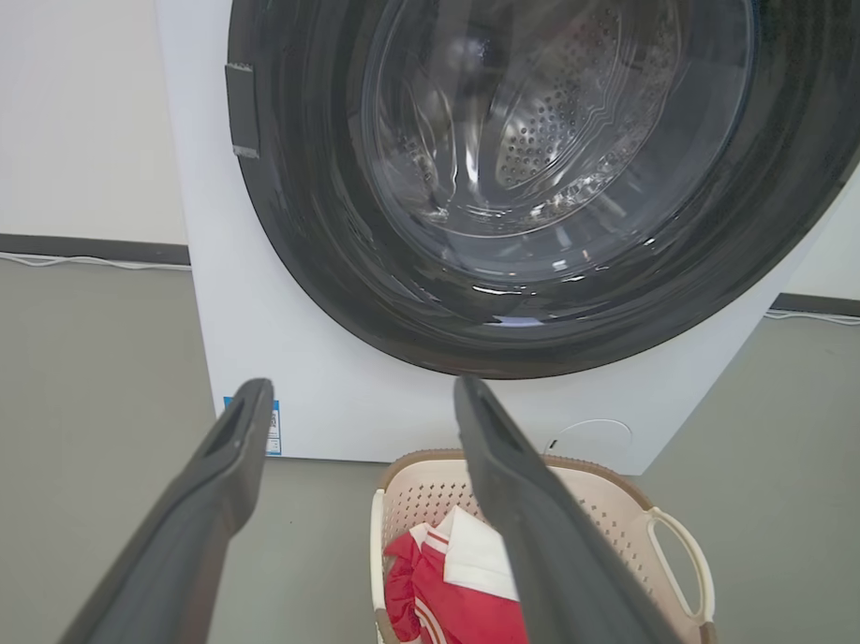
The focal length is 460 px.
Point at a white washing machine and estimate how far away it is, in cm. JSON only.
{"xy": [515, 183], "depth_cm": 45.5}
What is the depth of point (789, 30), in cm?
31.6
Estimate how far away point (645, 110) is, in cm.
40.8
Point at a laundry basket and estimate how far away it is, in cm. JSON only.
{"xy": [423, 490], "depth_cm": 53.9}
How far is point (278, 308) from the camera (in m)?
0.494
